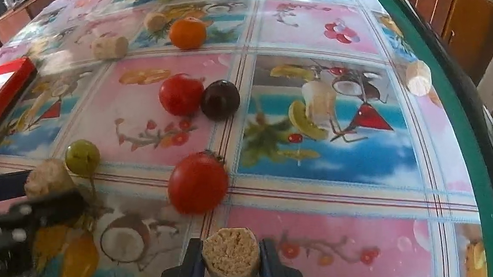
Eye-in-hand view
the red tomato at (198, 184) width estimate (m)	0.033
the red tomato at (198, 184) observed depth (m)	0.129
